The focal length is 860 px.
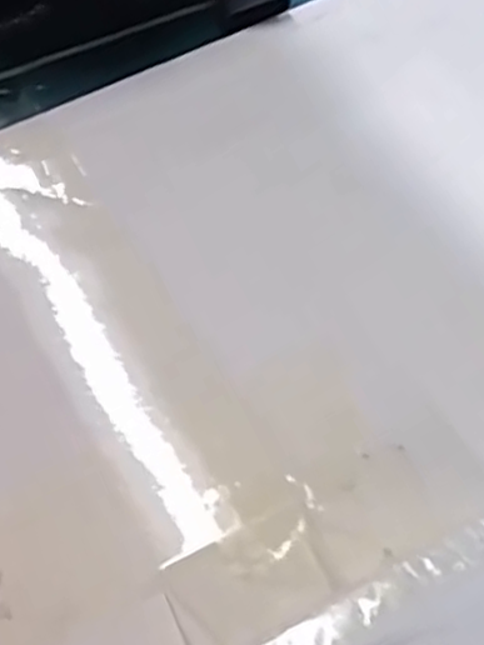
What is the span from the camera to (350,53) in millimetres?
350

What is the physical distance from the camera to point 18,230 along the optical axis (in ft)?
0.997

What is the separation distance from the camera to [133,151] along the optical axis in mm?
325

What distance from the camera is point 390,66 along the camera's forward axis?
34.8cm

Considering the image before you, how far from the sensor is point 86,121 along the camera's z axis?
1.088 feet

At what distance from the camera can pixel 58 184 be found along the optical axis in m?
0.312

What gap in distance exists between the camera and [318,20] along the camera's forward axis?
365 millimetres

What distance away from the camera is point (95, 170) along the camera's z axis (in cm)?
31.8

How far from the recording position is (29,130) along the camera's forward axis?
1.072 feet
